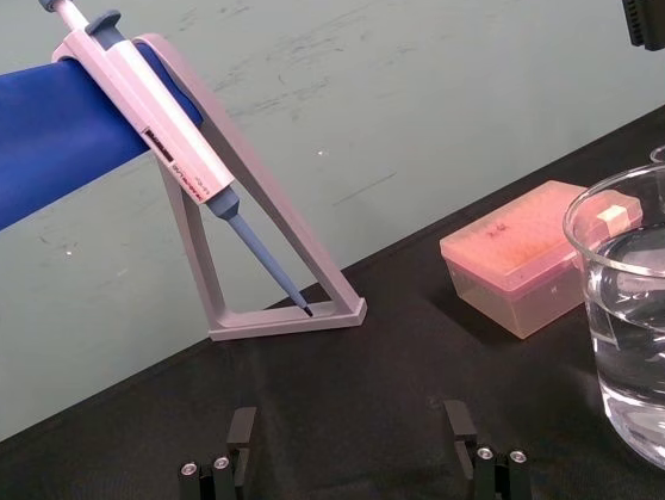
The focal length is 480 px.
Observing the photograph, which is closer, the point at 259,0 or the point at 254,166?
the point at 254,166

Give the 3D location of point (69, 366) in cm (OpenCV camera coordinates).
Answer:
(-39.8, 17.7, 71.6)

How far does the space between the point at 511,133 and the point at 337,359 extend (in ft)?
1.935

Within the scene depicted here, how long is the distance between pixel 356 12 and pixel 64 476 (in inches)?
24.29

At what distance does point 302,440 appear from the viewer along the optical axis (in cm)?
31.7

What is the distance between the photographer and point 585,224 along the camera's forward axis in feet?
0.675

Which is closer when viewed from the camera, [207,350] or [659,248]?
[659,248]

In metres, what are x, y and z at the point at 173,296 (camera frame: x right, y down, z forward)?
(-0.242, 0.071, 0.720)

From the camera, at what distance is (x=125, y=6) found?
0.550 meters

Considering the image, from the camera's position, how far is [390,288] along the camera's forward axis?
1.366 ft

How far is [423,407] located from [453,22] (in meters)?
0.589

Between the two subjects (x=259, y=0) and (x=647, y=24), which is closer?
(x=647, y=24)

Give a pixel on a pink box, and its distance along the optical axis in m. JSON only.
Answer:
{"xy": [526, 254], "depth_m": 0.288}

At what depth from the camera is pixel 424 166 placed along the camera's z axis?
76.6cm

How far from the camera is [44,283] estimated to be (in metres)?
0.650

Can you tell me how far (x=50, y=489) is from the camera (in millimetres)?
364

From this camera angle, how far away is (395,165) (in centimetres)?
74.8

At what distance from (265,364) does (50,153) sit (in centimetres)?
23.1
